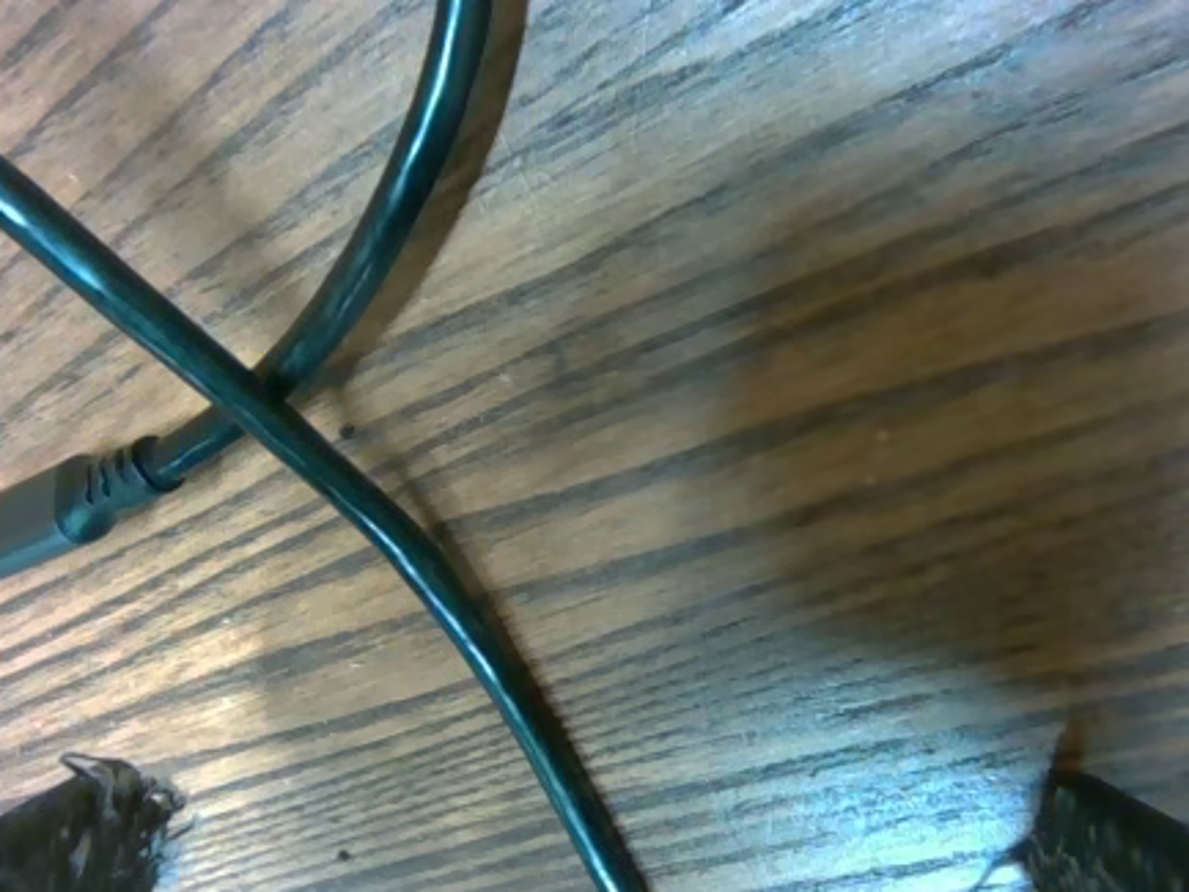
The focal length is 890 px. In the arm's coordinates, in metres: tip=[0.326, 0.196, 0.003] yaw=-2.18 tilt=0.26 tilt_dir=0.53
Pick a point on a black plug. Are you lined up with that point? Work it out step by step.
Black plug: pixel (53, 511)
Going straight down, the gripper lands at: (636, 744)
Offset right in the picture ≈ -0.071 m
Offset up in the picture ≈ 0.026 m
Picture right, in the arm's axes = (cos(yaw), sin(yaw)) = (cos(-2.18), sin(-2.18)) = (-0.572, -0.820)
Picture up, in the arm's axes = (-sin(yaw), cos(yaw)) = (0.820, -0.572)
Move = offset right × picture right + offset up × picture up = -0.071 × (-0.572, -0.820) + 0.026 × (0.820, -0.572) = (0.062, 0.043) m
Goal = tip + move = (0.326, 0.196) + (0.062, 0.043) = (0.388, 0.239) m
Distance to move = √(0.062² + 0.043²) = 0.075 m
Lined up (within 0.02 m)? 0.075 ≥ 0.02, so no
